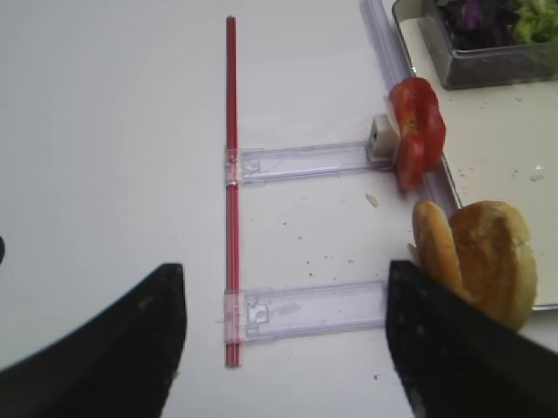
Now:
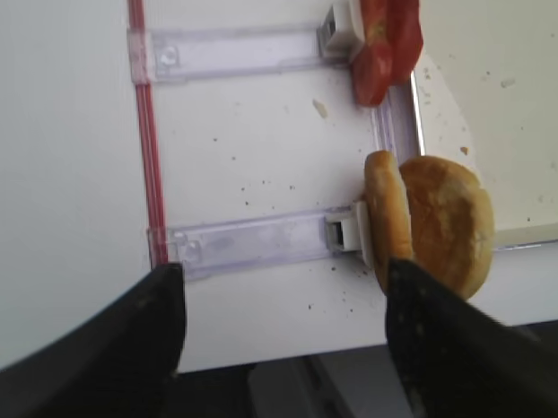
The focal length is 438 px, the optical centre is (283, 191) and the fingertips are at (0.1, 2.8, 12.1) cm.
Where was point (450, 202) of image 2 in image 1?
[489, 229]
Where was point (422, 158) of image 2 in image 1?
[460, 209]
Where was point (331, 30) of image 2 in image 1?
[375, 135]
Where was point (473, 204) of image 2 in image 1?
[506, 218]
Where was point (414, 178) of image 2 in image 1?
[457, 226]
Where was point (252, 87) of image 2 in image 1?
[316, 185]
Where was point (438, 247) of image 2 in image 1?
[486, 273]
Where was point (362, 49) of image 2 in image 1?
[400, 143]
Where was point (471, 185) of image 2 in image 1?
[502, 206]
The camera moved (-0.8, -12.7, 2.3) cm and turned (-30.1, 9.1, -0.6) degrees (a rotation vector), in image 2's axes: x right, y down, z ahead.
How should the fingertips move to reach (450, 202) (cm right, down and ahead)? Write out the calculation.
Match in image 1: (489, 229)
Lens distortion: small
With the camera's turn undone = (489, 229) rotated by (30.1, -9.1, 0.6) degrees = (424, -8)
Disparity in y = -8 - 202 = -210 px
Pixels from centre = -8 - 191 = -199 px
Depth = (focal length * move down - pixels from centre * move ahead) / disparity = (438 * (-12.7) - (-199) * 2.3) / (-210) = (-5562.6 - (-457.7)) / (-210) = -5104.9 / (-210) = 24.3 cm
Right of the camera = (x - centre x) * depth / focal length = (450 - 283) * 24.3 / 438 = 9.3 cm
Down from the camera = (y - centre y) * depth / focal length = (202 - 191) * 24.3 / 438 = 0.6 cm
From the fingertips = (right, down, depth) - fingertips = (9.3, 0.6, 24.3) - (0.1, 2.8, 12.1) = (9.2, -2.2, 12.2) cm
If I closed now, would that point be between the fingertips? no
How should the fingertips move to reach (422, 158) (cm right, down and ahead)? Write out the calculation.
Match in image 1: (460, 209)
Lens distortion: small
With the camera's turn undone = (460, 209) rotated by (30.1, -9.1, 0.6) degrees = (399, -32)
Disparity in y = -32 - 158 = -190 px
Pixels from centre = -32 - 191 = -223 px
Depth = (focal length * move down - pixels from centre * move ahead) / disparity = (438 * (-12.7) - (-223) * 2.3) / (-190) = (-5562.6 - (-512.9)) / (-190) = -5049.7 / (-190) = 26.6 cm
Right of the camera = (x - centre x) * depth / focal length = (422 - 283) * 26.6 / 438 = 8.4 cm
Down from the camera = (y - centre y) * depth / focal length = (158 - 191) * 26.6 / 438 = -2.0 cm
From the fingertips = (right, down, depth) - fingertips = (8.4, -2.0, 26.6) - (0.1, 2.8, 12.1) = (8.3, -4.8, 14.5) cm
If I closed now, would that point be between the fingertips? no
